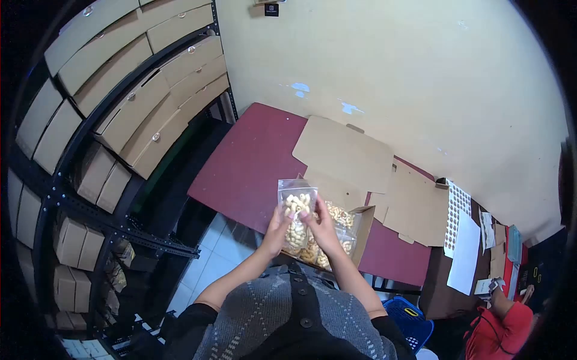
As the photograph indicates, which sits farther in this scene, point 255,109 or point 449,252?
point 255,109

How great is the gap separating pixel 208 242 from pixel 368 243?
3.996ft

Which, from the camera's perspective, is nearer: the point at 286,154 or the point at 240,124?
the point at 286,154

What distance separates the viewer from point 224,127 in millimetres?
1363

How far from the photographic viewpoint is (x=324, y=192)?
0.796 m

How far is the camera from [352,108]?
80.7 cm

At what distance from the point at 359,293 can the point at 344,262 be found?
0.107 m

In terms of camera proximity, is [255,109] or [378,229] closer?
[378,229]

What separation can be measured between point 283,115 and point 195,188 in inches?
23.76

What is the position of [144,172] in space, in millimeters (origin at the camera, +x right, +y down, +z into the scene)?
(-555, -39, 531)

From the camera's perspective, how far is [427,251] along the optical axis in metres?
0.678

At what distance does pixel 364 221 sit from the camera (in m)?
0.702

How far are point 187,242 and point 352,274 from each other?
4.315 ft

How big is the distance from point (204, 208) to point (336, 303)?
1.295 m

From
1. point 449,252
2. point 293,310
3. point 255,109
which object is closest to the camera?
point 293,310

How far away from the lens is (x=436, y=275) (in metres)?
0.600

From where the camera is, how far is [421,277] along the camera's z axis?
60.3cm

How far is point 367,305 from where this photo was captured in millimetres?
373

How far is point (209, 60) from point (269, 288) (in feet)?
2.753

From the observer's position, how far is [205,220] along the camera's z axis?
132.3cm

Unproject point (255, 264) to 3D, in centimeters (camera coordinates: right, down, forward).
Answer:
(-8.2, 18.5, 38.4)

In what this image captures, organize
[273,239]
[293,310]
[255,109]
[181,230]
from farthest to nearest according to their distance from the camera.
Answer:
1. [181,230]
2. [255,109]
3. [273,239]
4. [293,310]

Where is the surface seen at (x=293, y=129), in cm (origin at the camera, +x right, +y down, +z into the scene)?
(0.9, -27.1, 91.7)
